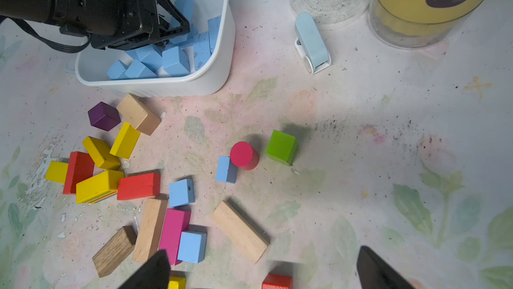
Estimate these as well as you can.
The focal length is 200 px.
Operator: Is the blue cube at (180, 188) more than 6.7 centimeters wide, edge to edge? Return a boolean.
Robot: false
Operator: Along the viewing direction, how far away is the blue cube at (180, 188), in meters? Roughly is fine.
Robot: It's about 0.27 meters away.
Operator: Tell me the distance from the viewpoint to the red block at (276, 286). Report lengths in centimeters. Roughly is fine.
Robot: That's 20 centimeters.
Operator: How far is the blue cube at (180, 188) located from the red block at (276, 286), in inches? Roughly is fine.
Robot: approx 6 inches
